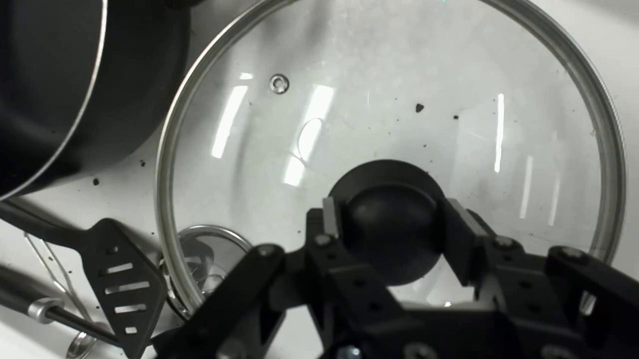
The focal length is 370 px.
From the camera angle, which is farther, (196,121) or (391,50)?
(196,121)

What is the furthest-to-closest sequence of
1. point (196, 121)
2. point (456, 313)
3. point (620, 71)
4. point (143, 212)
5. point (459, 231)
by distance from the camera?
point (143, 212)
point (196, 121)
point (620, 71)
point (459, 231)
point (456, 313)

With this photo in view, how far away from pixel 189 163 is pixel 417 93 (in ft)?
0.606

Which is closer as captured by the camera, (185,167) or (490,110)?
(490,110)

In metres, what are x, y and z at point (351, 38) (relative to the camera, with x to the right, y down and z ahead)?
(0.021, -0.099, 0.256)

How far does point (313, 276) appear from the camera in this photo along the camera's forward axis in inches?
4.54

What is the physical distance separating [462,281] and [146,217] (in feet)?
0.892

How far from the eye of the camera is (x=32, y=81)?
1.000ft

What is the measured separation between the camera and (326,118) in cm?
27.0

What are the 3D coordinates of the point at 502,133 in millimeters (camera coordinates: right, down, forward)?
(123, -32, 250)

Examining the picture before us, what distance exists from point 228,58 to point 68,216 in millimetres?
210

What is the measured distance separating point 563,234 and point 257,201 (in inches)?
8.87

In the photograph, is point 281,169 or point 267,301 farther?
point 281,169

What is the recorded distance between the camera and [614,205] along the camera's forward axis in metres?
0.189

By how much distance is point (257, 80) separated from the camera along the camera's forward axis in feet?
0.899

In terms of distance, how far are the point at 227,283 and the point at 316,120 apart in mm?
186

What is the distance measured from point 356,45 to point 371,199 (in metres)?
0.143

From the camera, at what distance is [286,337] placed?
0.316 m

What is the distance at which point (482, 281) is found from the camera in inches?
5.04

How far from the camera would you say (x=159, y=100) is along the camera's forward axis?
258 millimetres

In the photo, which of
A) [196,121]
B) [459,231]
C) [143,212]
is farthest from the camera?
[143,212]

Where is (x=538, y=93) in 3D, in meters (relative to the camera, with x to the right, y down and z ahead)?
(0.142, -0.057, 0.242)

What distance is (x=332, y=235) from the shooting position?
5.15 inches
